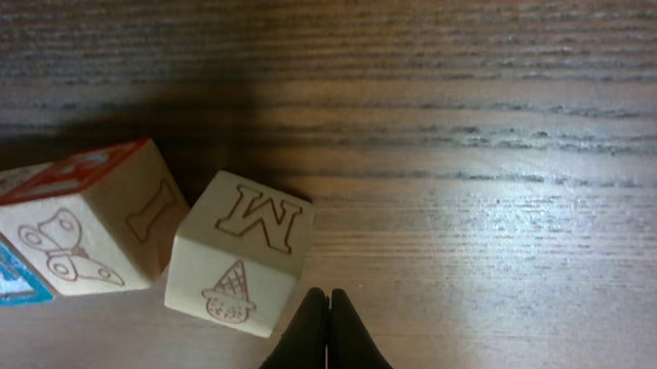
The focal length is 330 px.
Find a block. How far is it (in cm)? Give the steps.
Pixel: (242, 236)
Opposite edges: (176, 232), (300, 273)
Apparent span = sqrt((300 - 176)^2 + (273 - 232)^2) = 131 px
True span: about 3.1 cm
Depth = focal length * true span / apparent span = 330 * 3.1 / 131 = 7.8 cm
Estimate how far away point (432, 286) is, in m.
0.12
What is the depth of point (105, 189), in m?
0.08
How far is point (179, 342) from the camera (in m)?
0.15
